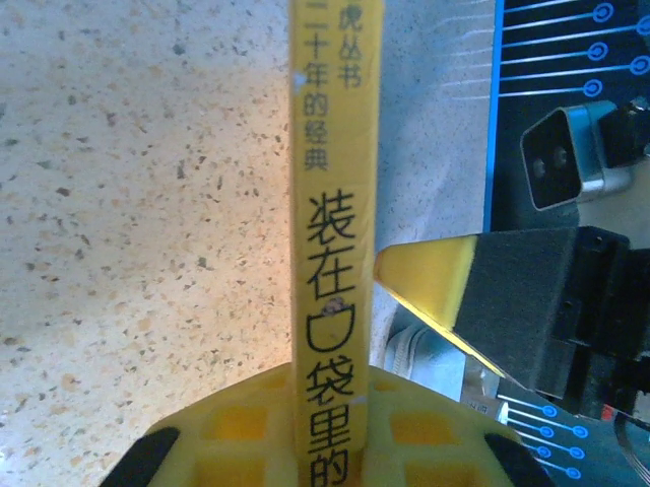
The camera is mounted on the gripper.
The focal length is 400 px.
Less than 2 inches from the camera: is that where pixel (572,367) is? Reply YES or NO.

NO

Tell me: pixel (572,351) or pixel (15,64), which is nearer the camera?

Pixel (15,64)

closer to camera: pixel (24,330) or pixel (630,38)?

Pixel (24,330)

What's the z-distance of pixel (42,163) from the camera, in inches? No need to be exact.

Approx. 4 inches

